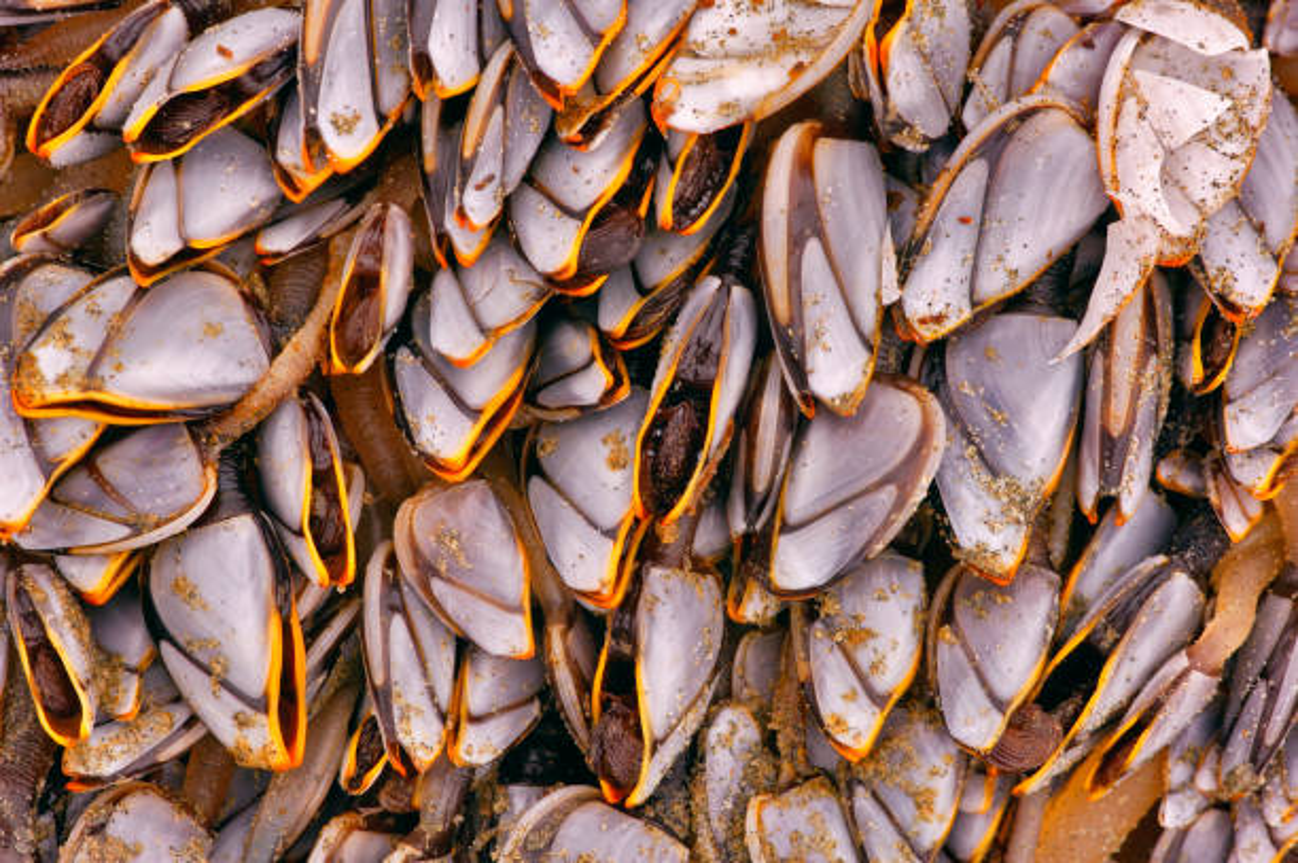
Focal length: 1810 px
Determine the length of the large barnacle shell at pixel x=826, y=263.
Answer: 0.038 meters.
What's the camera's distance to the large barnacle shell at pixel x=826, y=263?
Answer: 0.242 meters.
